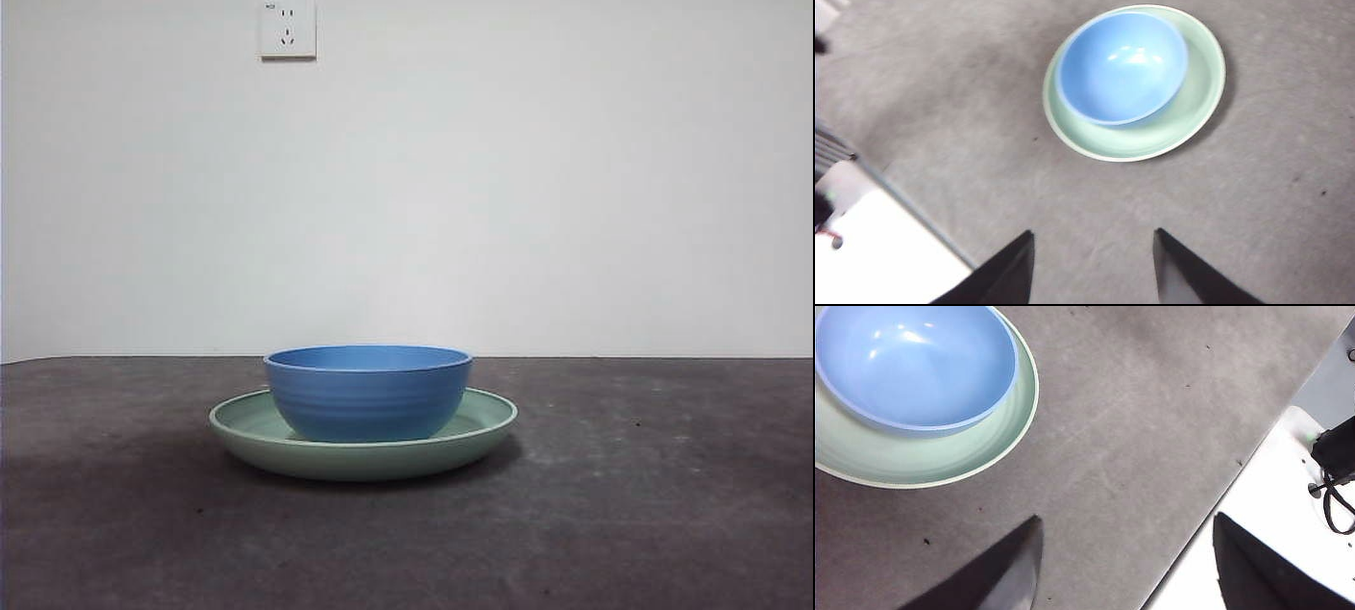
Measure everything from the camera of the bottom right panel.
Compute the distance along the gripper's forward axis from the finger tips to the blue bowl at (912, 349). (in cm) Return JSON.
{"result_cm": 25.3}

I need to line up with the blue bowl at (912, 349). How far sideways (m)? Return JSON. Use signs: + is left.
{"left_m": 0.179}

